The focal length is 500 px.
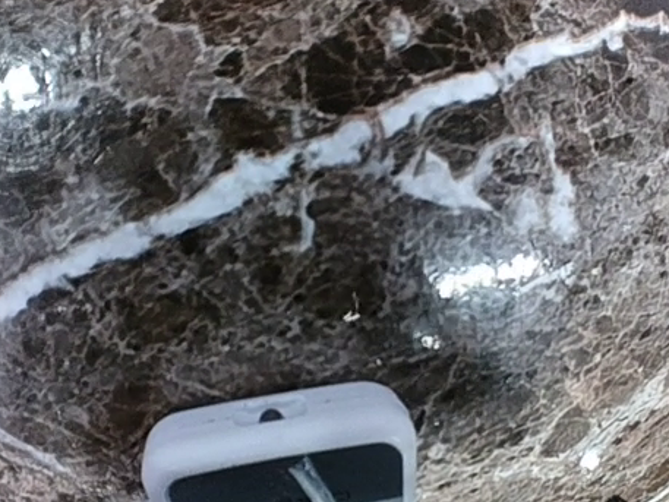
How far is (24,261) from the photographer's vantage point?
0.261 ft

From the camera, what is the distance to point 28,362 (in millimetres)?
85

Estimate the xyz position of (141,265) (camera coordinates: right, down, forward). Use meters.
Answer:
(-0.034, 0.002, 0.085)

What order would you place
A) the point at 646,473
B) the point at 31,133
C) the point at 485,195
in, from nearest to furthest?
the point at 31,133 → the point at 485,195 → the point at 646,473

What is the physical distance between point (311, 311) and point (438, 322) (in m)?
0.027

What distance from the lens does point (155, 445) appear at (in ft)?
0.274

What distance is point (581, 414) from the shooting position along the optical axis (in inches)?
4.76

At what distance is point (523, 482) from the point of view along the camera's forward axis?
0.125 m

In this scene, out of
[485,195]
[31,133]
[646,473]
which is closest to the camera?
[31,133]

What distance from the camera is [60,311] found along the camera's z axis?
0.084 metres

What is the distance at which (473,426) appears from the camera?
11.3cm

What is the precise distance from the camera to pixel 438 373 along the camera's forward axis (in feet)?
0.346

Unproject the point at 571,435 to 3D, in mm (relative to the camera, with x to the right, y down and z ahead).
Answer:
(66, 51, 123)

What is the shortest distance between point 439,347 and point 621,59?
75 mm

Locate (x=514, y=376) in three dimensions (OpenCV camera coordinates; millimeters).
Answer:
(42, 30, 110)

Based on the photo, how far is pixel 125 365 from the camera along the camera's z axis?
3.54 inches

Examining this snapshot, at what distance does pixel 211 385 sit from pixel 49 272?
0.038 metres

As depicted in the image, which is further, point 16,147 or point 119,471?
point 119,471

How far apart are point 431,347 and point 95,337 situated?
0.221 feet

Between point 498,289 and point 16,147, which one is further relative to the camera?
point 498,289

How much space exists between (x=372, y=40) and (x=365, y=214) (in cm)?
3.1

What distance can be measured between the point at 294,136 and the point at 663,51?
8.6cm
